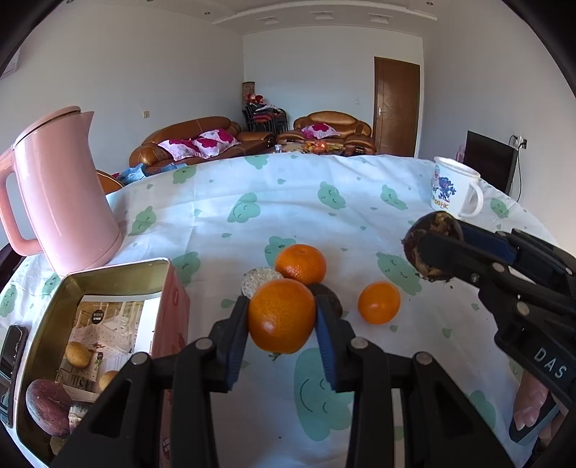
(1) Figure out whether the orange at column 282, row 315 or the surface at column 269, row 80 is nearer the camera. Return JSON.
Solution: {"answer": "orange at column 282, row 315"}
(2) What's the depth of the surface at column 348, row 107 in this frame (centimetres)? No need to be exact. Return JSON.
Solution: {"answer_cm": 336}
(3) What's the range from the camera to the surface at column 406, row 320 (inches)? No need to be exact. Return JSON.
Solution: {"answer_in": 6}
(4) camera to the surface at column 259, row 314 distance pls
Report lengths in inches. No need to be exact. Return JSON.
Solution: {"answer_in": 4}
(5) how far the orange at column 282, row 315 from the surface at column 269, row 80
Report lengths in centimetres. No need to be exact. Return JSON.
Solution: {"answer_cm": 473}
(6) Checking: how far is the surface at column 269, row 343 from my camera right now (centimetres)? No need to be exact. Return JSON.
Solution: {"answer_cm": 10}
